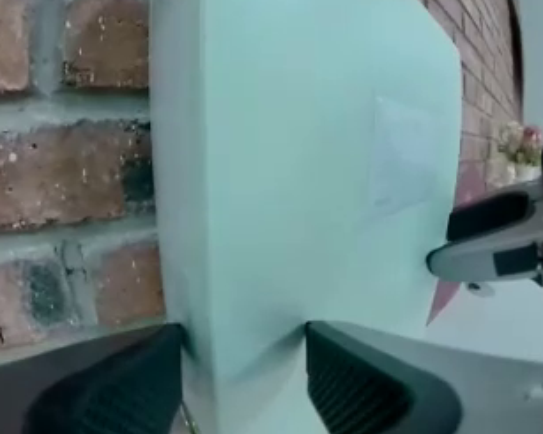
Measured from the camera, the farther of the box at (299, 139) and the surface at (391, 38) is the surface at (391, 38).
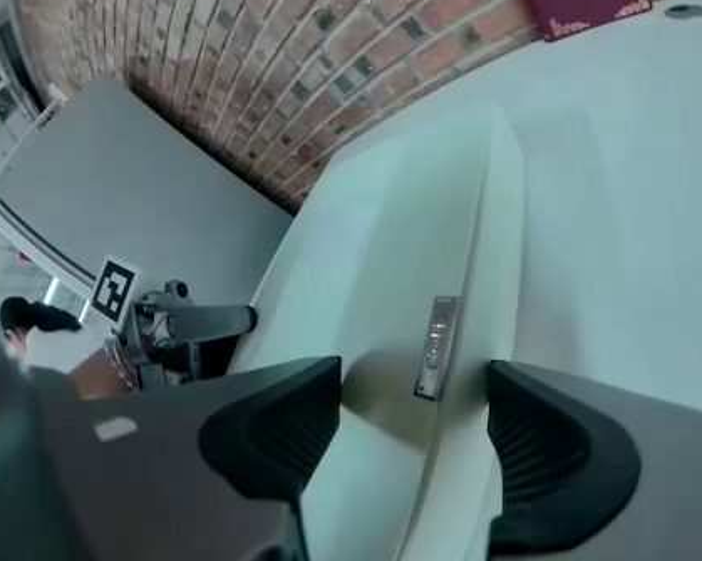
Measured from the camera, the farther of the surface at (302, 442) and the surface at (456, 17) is the surface at (456, 17).
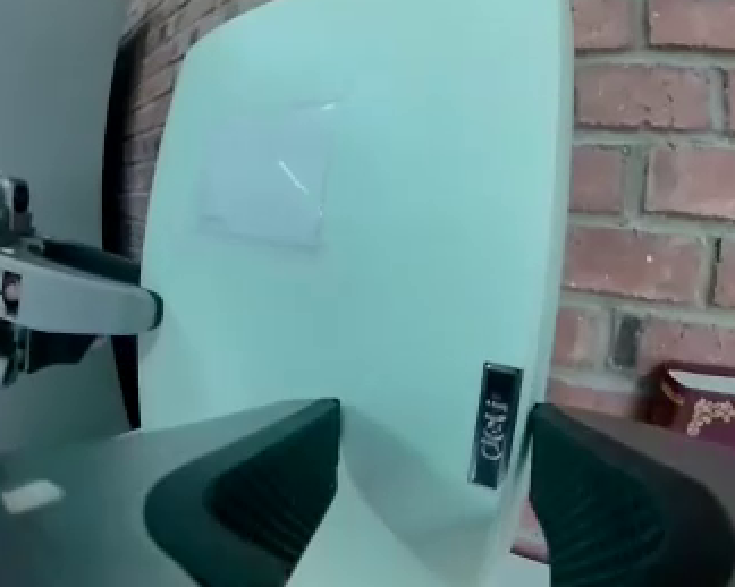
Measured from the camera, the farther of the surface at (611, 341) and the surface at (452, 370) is the surface at (611, 341).
